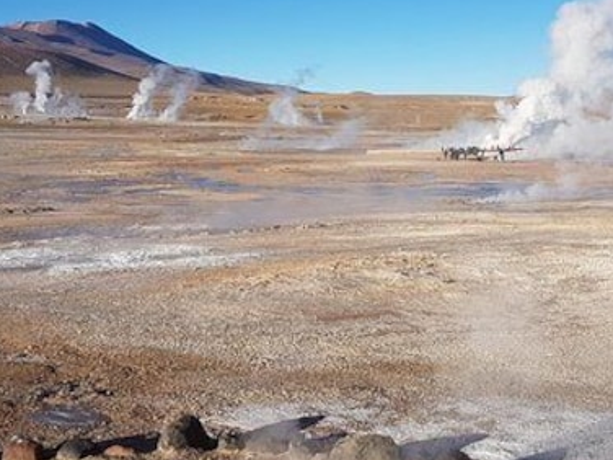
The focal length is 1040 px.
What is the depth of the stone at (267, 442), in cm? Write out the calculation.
Opposite edges: (243, 440), (290, 441)
Actual size ~ 32.5 cm
Apparent size = sqrt((290 - 243)**2 + (441 - 440)**2) = 47 px
Distance = focal length * actual size / apparent size = 1040 * 32.5 / 47 = 719.1 cm
